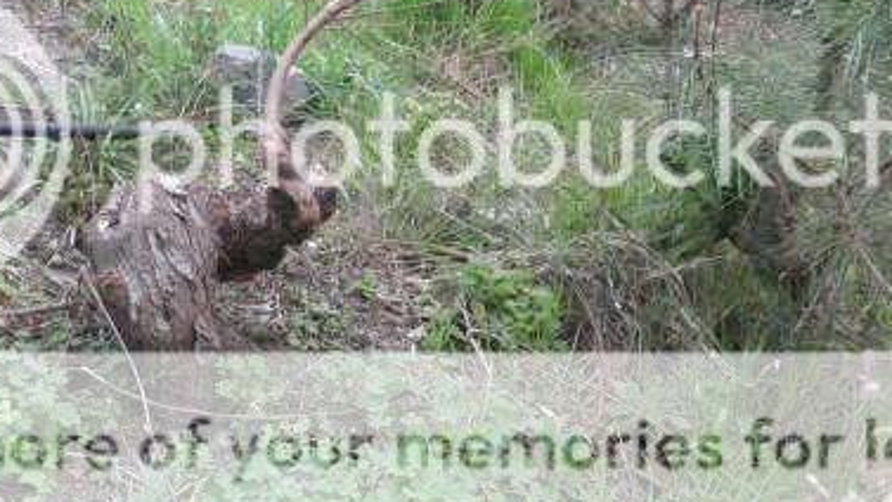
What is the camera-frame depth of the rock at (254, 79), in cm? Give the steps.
Edges: (211, 58), (306, 105)
Real span parallel to the image plane ≈ 31.2 cm
Apparent span = √((306 − 211)² + (105 − 58)²) = 106 px
Focal length ≈ 890 px
Depth = focal length × real span / apparent span = 890 × 31.2 / 106 = 262.0 cm
